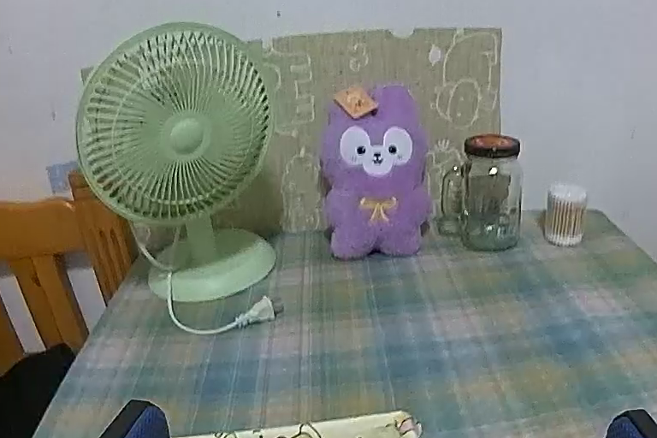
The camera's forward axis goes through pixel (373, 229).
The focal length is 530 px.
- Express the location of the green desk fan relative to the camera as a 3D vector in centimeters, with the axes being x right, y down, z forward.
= [-20.4, -13.8, 47.5]
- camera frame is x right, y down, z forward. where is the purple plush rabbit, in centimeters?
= [-1.6, -12.3, 65.1]
